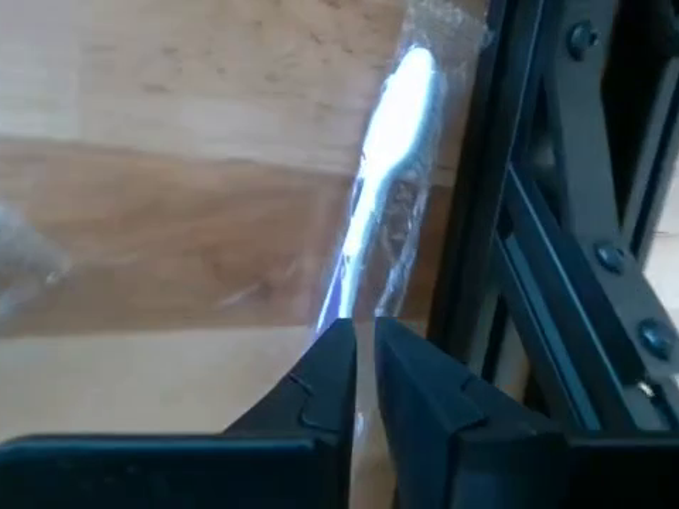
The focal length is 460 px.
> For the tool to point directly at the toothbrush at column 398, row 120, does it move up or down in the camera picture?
Up.
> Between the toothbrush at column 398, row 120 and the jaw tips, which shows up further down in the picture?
The jaw tips.
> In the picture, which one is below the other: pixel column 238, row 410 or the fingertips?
Pixel column 238, row 410.
